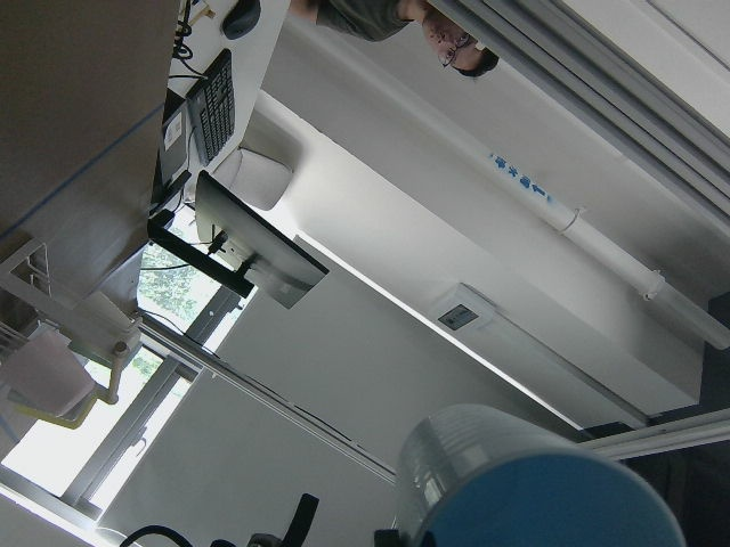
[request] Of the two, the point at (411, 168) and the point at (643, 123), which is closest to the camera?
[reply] The point at (643, 123)
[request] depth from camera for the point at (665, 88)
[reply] 0.460 m
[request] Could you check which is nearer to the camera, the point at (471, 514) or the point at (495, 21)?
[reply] The point at (471, 514)
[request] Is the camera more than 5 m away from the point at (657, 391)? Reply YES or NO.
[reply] NO
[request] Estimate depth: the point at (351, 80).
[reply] 2.471 m
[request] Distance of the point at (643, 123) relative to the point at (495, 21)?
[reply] 0.162 m
